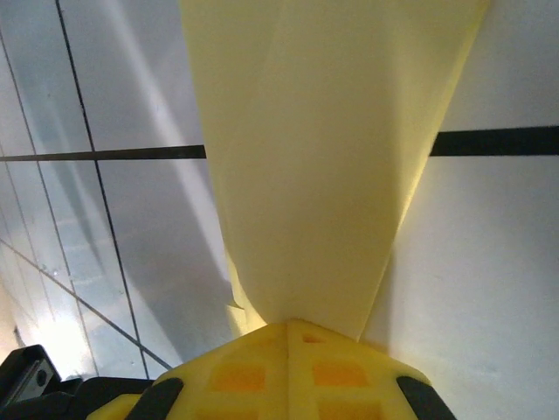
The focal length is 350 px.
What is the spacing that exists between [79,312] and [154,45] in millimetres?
224

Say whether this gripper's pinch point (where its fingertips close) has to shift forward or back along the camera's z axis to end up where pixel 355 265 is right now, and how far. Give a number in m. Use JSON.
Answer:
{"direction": "back", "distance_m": 0.020}

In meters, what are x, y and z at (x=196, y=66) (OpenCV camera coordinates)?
(-0.021, -0.038, 0.089)

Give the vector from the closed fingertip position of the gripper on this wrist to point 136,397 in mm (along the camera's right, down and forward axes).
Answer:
(-50, 27, 21)

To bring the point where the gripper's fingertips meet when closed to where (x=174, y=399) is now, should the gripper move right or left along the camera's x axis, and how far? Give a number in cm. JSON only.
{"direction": "left", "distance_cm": 2.0}

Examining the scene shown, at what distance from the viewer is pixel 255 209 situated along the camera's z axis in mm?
87

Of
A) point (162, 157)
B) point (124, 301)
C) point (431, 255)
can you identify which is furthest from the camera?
point (124, 301)

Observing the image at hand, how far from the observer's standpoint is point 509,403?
0.060 meters

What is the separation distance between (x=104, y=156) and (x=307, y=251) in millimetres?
112

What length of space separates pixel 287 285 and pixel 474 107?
57mm

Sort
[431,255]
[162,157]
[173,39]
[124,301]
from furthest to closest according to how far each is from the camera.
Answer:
[124,301], [162,157], [173,39], [431,255]

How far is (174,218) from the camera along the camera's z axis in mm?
122

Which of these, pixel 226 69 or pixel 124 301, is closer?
pixel 226 69

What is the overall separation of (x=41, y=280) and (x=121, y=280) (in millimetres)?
209

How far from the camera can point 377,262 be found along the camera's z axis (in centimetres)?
7.0

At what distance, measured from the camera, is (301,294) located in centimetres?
8.5

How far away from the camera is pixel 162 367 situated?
0.558 feet

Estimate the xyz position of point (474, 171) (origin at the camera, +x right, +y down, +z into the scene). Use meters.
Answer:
(0.031, -0.007, 0.054)

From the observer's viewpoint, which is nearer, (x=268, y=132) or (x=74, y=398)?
(x=268, y=132)

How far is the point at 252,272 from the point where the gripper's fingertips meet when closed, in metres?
0.021

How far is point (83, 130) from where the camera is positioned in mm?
157

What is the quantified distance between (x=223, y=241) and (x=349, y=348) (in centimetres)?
4.9

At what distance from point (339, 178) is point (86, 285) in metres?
0.211

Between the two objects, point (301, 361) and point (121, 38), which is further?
point (121, 38)

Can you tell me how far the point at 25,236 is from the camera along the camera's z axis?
0.314 m

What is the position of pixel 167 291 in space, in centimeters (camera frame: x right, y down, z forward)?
(-4.6, 3.2, 14.2)

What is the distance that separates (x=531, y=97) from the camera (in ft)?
0.154
